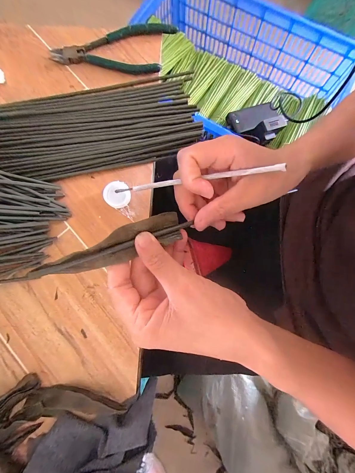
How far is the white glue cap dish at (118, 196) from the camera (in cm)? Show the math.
Edge pixels: (102, 194), (131, 194)
Actual size ≈ 3.7 cm
Size in the image = 131 − 102 = 29 px
Focal length ≈ 220 px
Depth = focal length × actual size / size in the image = 220 × 3.7 / 29 = 28.1 cm
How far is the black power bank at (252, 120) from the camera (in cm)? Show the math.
Edge pixels: (226, 126), (276, 110)
Actual size ≈ 15.2 cm
Size in the image = √((276 − 226)² + (126 − 110)²) = 52 px
Depth = focal length × actual size / size in the image = 220 × 15.2 / 52 = 64.3 cm
